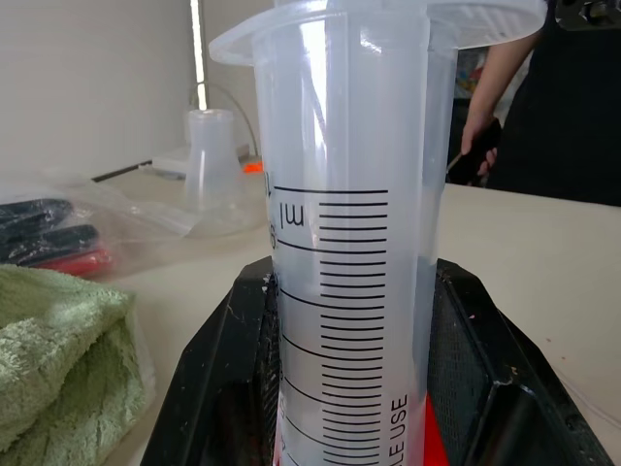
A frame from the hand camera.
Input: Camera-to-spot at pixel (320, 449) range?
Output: approximately 8.4 cm
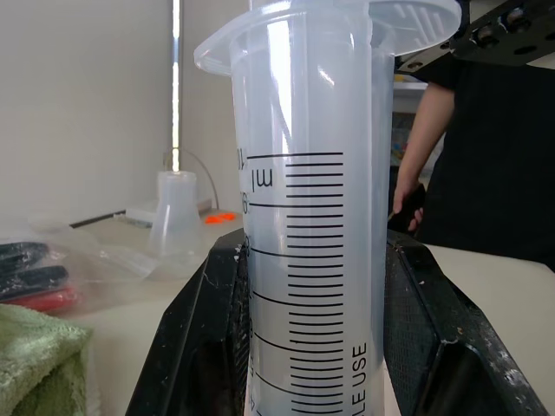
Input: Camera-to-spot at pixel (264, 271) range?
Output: approximately 7.8 cm
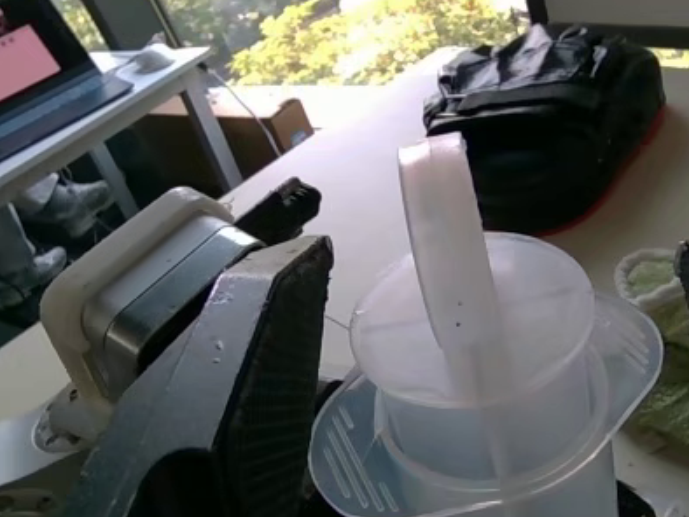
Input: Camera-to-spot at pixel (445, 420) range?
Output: approximately 10.0 cm
